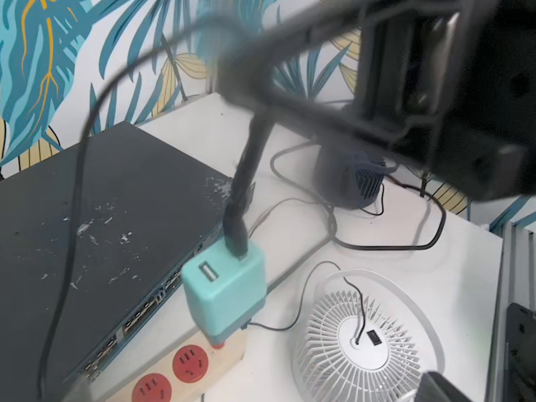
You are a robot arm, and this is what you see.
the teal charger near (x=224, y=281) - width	43 mm
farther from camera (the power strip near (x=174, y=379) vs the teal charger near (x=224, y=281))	the power strip
